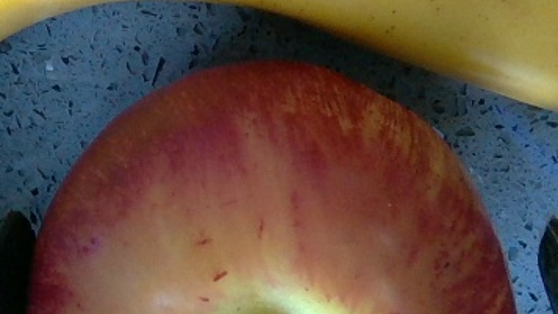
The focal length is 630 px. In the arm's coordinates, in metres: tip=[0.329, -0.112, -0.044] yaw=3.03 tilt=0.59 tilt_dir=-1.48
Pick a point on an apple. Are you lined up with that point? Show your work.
Apple: pixel (272, 278)
Spot straight below the gripper: (278, 235)
Offset right in the picture ≈ 0.001 m
Offset up in the picture ≈ 0.000 m
Picture right, in the arm's axes = (cos(yaw), sin(yaw)) = (cos(3.03), sin(3.03)) = (-0.994, 0.111)
Picture up, in the arm's axes = (-sin(yaw), cos(yaw)) = (-0.111, -0.994)
Move = offset right · picture right + offset up · picture up = 0.001 · (-0.994, 0.111) + 0.000 · (-0.111, -0.994) = (-0.001, 0.000) m
New position = tip + move = (0.329, -0.112) + (-0.001, 0.000) = (0.328, -0.112) m
Distance to move = √((-0.001)² + 0.000²) = 0.001 m
Lined up (within 0.02 m)? 0.001 < 0.02, so yes
